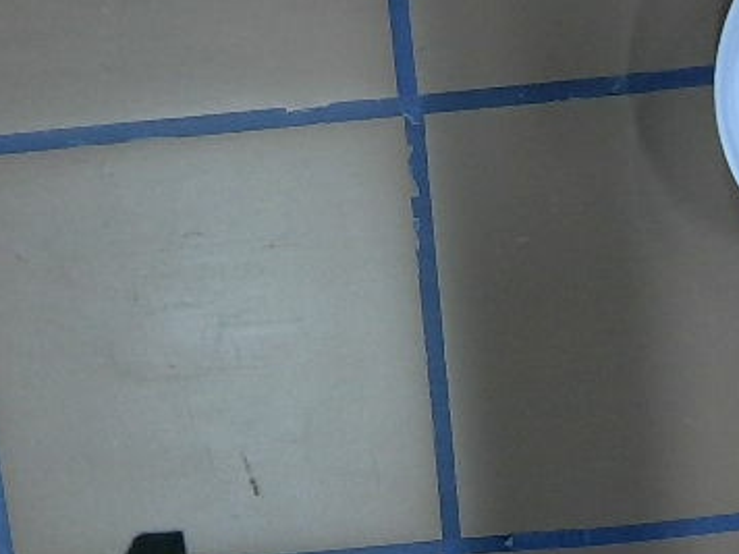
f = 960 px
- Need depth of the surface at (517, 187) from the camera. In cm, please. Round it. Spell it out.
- forty-nine centimetres
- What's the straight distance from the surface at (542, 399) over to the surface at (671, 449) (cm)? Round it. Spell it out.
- seven centimetres
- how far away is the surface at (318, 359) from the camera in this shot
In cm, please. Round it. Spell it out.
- fifty-one centimetres
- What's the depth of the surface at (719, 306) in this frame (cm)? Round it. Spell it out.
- fifty centimetres
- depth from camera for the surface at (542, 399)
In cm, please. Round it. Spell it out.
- fifty-one centimetres
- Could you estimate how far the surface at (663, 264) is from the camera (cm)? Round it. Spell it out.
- fifty centimetres
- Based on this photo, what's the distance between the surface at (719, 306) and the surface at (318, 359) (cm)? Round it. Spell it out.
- twenty-one centimetres
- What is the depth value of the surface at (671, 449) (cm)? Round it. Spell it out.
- fifty-two centimetres
